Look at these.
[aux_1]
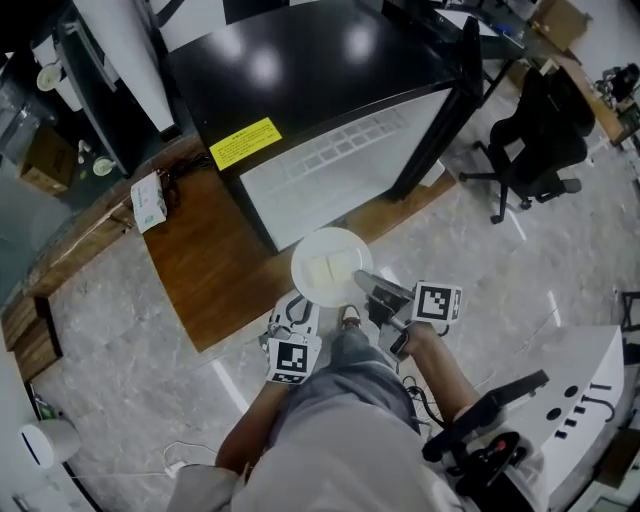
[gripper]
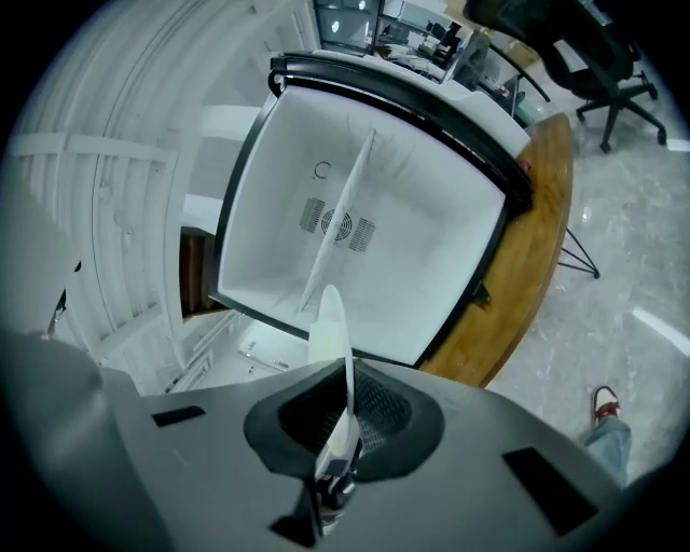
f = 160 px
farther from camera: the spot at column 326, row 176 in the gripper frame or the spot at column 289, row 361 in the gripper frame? the spot at column 289, row 361 in the gripper frame
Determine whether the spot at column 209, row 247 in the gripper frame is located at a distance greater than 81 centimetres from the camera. yes
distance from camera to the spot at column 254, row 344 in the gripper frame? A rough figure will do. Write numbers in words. three hundred seventy-four centimetres
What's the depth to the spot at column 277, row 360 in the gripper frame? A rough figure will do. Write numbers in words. three hundred sixty-five centimetres
